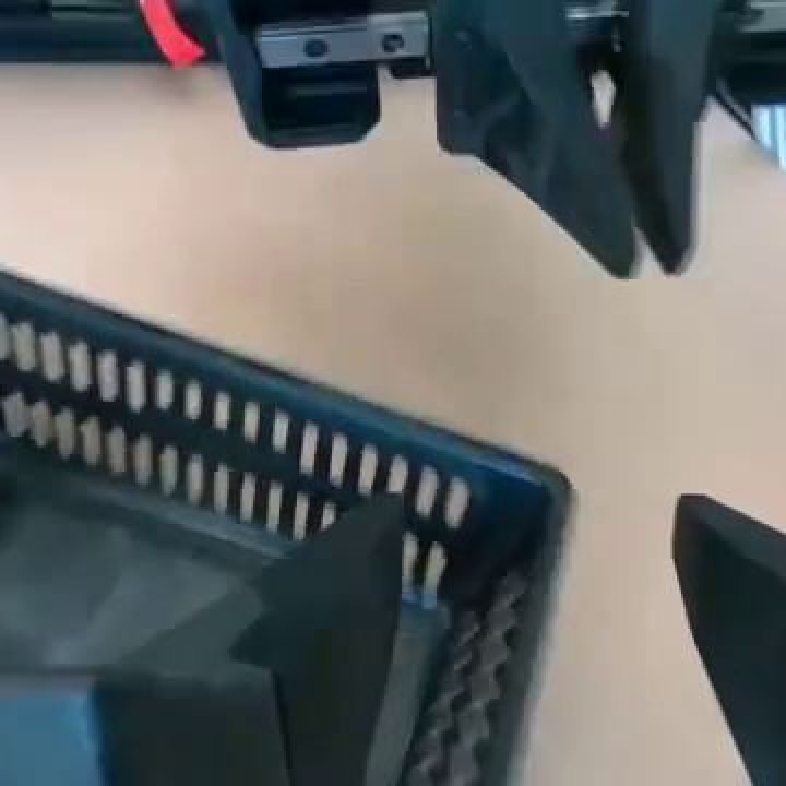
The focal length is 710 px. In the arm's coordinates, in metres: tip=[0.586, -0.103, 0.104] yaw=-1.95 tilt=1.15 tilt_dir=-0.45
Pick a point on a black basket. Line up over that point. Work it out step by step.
Black basket: at (14, 429)
Where the gripper would land: (454, 751)
Offset right in the image: about -0.137 m
Offset up in the image: about 0.078 m
Image right, in the arm's axes = (cos(yaw), sin(yaw)) = (cos(-1.95), sin(-1.95)) = (-0.370, -0.929)
Image up, in the arm's axes = (-sin(yaw), cos(yaw)) = (0.929, -0.370)
Move = offset right * image right + offset up * image up = -0.137 * (-0.370, -0.929) + 0.078 * (0.929, -0.370) = (0.123, 0.098) m
Goal = tip + move = (0.586, -0.103) + (0.123, 0.098) = (0.709, -0.005) m
Distance to move = sqrt(0.123^2 + 0.098^2) = 0.157 m
Lined up already (within 0.02 m)? 0.157 >= 0.02, so no
